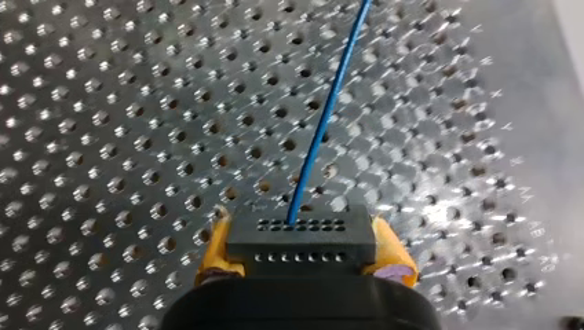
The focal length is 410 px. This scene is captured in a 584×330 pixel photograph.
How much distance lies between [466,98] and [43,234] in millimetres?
252

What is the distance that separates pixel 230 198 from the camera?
0.24 m

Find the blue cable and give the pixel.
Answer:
(324, 116)

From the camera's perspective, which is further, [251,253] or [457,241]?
[457,241]

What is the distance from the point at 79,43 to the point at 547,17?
0.898 feet

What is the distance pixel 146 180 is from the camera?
0.24m

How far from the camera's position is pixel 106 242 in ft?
0.77

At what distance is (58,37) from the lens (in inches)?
9.57

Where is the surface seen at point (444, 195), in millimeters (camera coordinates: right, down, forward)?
(85, 11, 234)

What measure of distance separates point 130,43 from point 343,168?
0.14 m

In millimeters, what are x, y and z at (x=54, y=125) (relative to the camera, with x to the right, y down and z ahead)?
(-138, -29, 239)

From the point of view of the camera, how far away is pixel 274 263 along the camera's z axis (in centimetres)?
12.2

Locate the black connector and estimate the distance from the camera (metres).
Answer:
(300, 241), 0.121 metres

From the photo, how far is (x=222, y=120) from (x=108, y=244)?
0.10 meters

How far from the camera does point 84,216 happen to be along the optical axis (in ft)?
0.77

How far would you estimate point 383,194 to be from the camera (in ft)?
0.77

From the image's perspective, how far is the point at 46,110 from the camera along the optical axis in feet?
0.79
